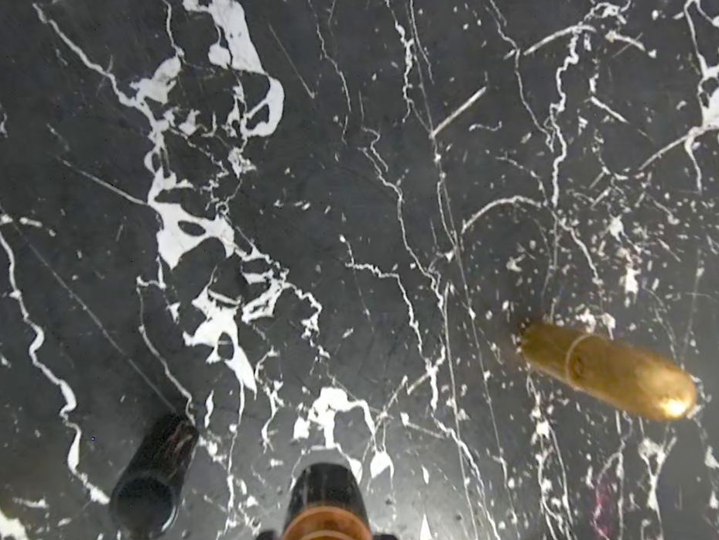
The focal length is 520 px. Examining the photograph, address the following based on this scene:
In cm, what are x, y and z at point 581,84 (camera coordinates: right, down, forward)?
(8.7, -6.9, 21.0)

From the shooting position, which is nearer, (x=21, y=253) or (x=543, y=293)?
(x=21, y=253)

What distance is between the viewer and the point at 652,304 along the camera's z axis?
0.222 meters

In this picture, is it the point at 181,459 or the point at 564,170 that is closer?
the point at 181,459

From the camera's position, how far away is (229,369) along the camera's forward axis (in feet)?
0.629

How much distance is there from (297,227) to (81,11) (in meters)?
0.102

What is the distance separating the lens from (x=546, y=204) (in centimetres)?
21.1

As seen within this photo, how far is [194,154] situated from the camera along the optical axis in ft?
0.608

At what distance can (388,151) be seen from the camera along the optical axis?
198 millimetres

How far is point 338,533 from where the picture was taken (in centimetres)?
9.4

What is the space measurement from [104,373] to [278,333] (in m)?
0.064

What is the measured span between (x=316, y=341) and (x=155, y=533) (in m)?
0.080

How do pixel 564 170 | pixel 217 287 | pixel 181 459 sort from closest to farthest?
pixel 181 459
pixel 217 287
pixel 564 170

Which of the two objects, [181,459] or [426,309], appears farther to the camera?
[426,309]

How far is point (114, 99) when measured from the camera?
17.9cm

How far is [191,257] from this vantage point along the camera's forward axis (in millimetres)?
187

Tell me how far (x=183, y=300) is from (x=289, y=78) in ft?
0.280

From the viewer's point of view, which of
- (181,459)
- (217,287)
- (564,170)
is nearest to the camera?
(181,459)

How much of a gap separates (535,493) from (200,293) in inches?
6.10

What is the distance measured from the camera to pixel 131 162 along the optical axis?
18.2cm

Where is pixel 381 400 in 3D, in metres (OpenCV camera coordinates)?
(0.008, 0.048, 0.203)

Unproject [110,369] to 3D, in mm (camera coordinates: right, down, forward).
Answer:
(-91, 34, 184)

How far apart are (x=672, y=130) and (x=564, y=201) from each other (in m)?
0.054
